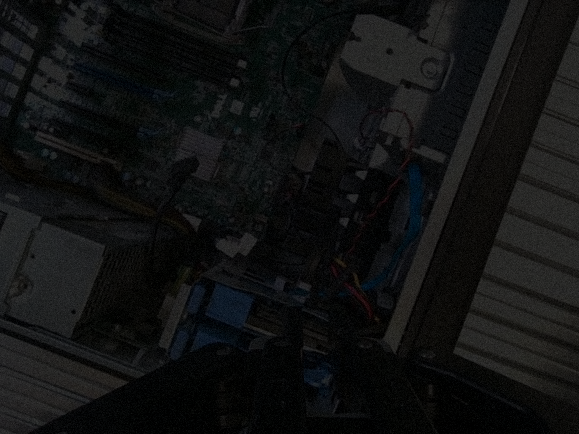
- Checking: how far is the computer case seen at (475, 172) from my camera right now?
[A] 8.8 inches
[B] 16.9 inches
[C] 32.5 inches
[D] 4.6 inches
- A
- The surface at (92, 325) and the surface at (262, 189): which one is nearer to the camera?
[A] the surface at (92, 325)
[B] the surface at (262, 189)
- A
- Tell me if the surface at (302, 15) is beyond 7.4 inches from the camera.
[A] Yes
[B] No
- A
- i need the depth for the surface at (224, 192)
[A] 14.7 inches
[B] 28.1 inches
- A
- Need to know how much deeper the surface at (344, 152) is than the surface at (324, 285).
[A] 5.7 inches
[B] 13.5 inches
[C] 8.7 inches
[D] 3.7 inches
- D
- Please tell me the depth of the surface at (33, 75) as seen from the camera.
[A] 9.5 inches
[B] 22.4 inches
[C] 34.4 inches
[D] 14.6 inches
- D
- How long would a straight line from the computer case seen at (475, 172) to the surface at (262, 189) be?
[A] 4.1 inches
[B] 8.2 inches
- B
